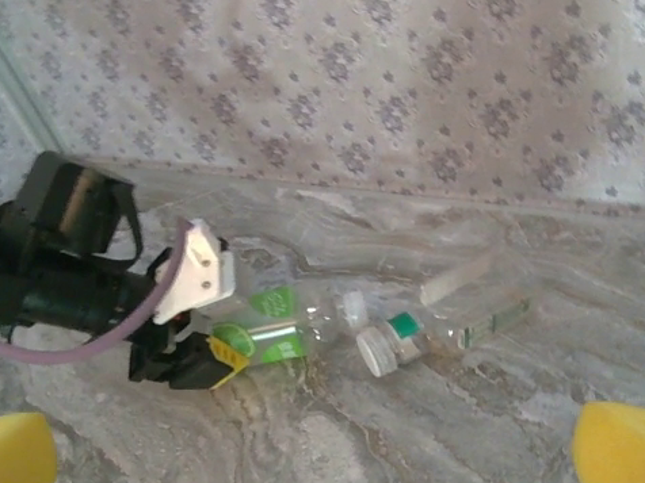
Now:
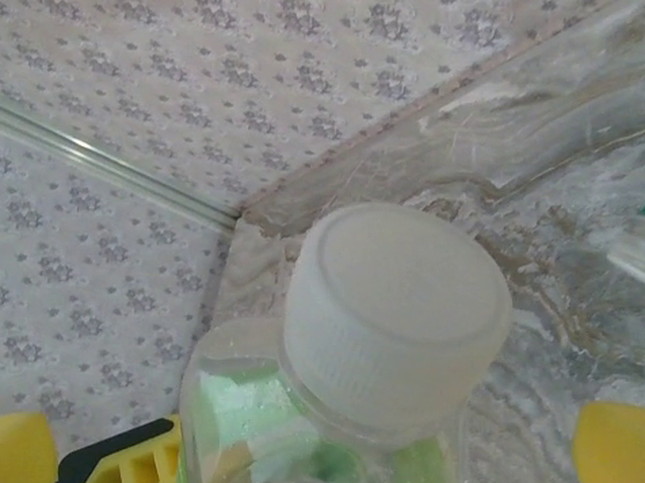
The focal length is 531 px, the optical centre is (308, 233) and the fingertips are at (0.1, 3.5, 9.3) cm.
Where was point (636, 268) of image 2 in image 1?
[369, 349]
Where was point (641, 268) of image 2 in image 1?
[372, 350]
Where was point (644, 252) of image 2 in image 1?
[379, 342]
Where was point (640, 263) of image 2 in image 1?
[373, 347]
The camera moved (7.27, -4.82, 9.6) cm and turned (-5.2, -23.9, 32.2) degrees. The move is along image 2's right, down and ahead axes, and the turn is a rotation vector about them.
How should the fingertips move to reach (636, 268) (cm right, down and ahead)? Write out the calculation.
Same point in image 1: (369, 349)
Lens distortion: small
Without the rotation = (369, 349) rotated by (5.2, 23.9, -32.2) degrees = (656, 191)
Parallax in y = 191 − 268 = -77 px
Pixels from centre = 191 − 233 = -42 px
Depth = (focal length × move down − pixels from centre × move ahead) ÷ parallax = (531 × (-4.82) − (-42) × 9.6) ÷ (-77) = (-2559.42 − (-403.2)) ÷ (-77) = -2156.22 ÷ (-77) = 28.0 cm
Right of the camera ≈ 17.5 cm
Down from the camera ≈ 1.9 cm
Offset = (right, down, depth) − fingertips = (17.5, 1.9, 28.0) − (0.1, 3.5, 9.3) = (17.4, -1.6, 18.7) cm
Between the fingers? no
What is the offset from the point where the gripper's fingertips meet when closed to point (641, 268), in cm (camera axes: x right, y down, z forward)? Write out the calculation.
Same point in image 1: (372, 350)
Lens distortion: small
Without the rotation = (372, 350) rotated by (5.2, 23.9, -32.2) degrees = (660, 190)
Parallax in y = 190 − 268 = -78 px
Pixels from centre = 190 − 233 = -43 px
Depth = (focal length × move down − pixels from centre × move ahead) ÷ parallax = (531 × (-4.82) − (-43) × 9.6) ÷ (-78) = (-2559.42 − (-412.8)) ÷ (-78) = -2146.62 ÷ (-78) = 27.5 cm
Right of the camera ≈ 17.4 cm
Down from the camera ≈ 1.9 cm
Offset = (right, down, depth) − fingertips = (17.4, 1.9, 27.5) − (0.1, 3.5, 9.3) = (17.3, -1.6, 18.2) cm
Between the fingers? no
